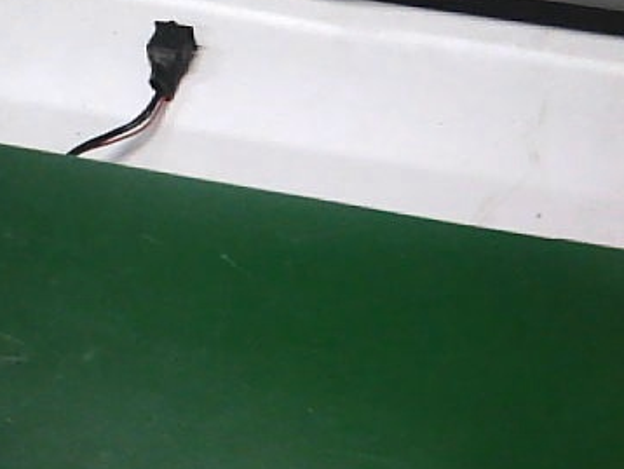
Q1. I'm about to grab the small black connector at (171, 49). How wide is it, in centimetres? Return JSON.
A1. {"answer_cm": 2.1}

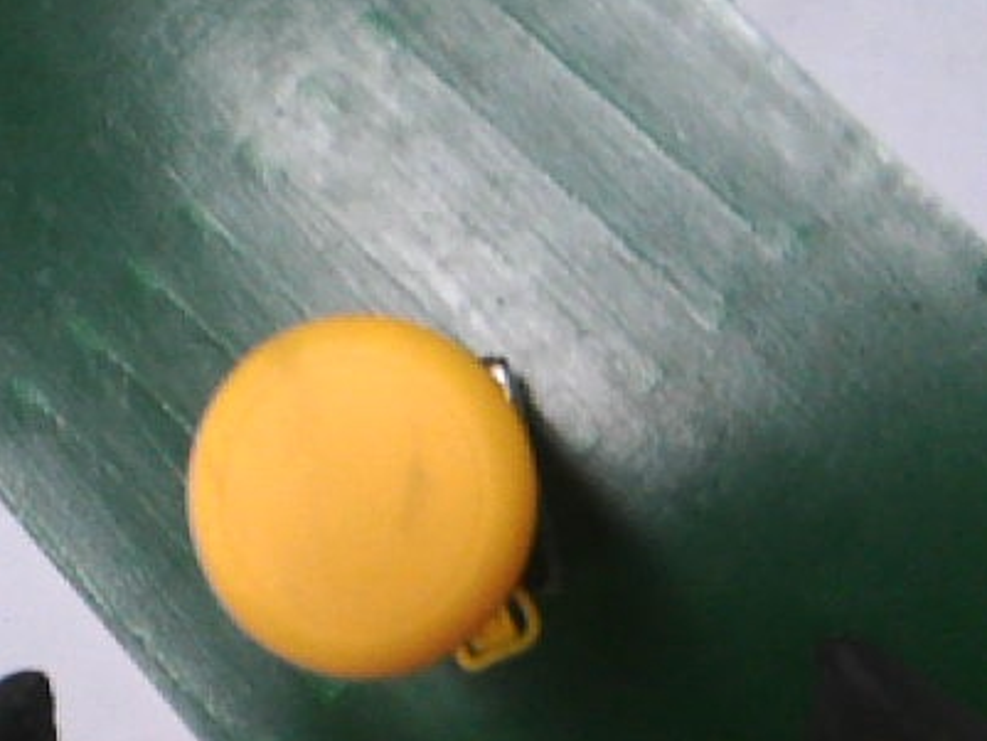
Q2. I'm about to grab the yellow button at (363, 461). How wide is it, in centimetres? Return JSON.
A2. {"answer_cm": 3.9}

